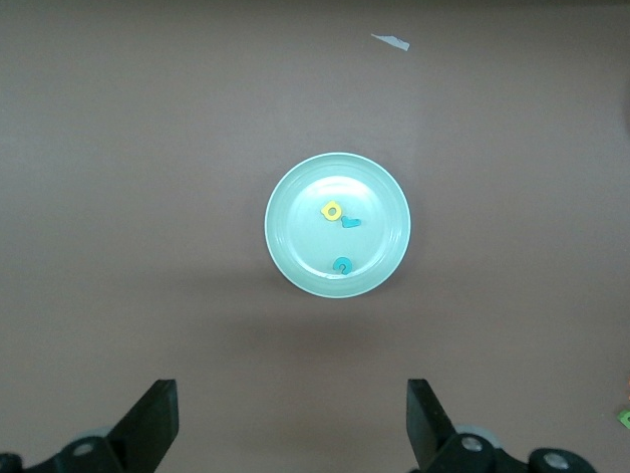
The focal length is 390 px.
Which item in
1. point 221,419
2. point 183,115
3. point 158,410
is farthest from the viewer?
point 221,419

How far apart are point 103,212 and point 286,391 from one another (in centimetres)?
36.8

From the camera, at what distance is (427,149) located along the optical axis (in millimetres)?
543

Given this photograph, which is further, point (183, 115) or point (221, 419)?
point (221, 419)

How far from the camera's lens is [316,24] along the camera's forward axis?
528mm

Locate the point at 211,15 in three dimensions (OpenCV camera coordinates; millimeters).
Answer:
(-141, -299, 527)

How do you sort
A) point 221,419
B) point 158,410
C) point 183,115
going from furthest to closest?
point 221,419, point 183,115, point 158,410

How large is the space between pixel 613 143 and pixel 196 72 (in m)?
0.592

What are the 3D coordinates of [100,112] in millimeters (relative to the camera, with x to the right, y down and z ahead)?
(-296, -171, 538)

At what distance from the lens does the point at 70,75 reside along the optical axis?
534mm

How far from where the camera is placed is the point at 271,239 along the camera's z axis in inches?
20.81

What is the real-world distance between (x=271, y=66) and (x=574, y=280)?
53.0 centimetres

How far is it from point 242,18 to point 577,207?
53.9 centimetres

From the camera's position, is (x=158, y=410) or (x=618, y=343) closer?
(x=158, y=410)

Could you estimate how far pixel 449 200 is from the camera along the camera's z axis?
0.549 m

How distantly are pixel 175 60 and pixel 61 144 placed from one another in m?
0.197

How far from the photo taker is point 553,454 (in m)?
0.096

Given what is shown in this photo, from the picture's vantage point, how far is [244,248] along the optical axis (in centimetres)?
55.4

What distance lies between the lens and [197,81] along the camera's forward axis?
21.04 inches

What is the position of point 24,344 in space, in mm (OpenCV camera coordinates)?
(-425, 159, 566)

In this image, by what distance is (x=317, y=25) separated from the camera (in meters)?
0.528

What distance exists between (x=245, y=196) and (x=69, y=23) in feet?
1.082
